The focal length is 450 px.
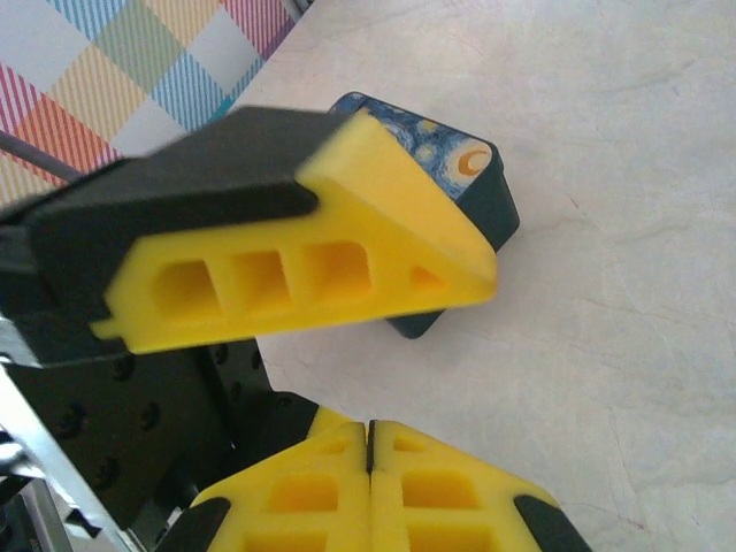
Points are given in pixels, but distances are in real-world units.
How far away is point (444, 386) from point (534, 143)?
20.7 centimetres

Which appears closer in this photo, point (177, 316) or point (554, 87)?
point (177, 316)

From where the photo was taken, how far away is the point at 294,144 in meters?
0.07

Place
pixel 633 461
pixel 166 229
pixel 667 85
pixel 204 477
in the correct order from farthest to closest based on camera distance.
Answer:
pixel 667 85 → pixel 633 461 → pixel 204 477 → pixel 166 229

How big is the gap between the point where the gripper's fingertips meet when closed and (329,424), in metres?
0.06

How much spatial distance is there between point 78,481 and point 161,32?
0.69m

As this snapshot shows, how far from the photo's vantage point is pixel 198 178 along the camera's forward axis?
62 mm

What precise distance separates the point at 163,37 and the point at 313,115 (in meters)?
0.67

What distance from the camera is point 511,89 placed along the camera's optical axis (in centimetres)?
40.0

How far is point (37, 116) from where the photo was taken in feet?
1.80

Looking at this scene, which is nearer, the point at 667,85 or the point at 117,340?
the point at 117,340

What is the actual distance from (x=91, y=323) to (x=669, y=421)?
27.0cm

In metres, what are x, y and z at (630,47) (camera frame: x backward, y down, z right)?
(-0.359, -0.184, 0.215)

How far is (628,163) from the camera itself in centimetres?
31.3

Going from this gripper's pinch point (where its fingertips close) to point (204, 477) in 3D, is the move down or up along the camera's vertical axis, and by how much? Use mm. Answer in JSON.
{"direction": "down", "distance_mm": 22}

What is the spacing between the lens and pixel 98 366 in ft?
0.29

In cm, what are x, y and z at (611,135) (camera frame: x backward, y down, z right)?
(-33.0, -10.5, 18.3)

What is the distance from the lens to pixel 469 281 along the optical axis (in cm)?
7.2

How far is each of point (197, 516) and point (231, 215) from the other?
4.1cm

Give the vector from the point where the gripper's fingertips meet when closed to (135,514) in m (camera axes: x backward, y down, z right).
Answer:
(-0.008, 0.018, -0.053)

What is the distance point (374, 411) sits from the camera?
1.042 feet

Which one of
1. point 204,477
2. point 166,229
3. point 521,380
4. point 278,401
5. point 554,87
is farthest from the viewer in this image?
point 554,87

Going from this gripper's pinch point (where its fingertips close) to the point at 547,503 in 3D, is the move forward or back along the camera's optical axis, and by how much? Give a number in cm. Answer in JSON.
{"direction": "back", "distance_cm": 3.0}

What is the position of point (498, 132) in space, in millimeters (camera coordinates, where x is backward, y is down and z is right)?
(-383, -123, 116)

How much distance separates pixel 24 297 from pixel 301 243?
0.04 metres

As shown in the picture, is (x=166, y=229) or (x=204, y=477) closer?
(x=166, y=229)

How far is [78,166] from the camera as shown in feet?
1.96
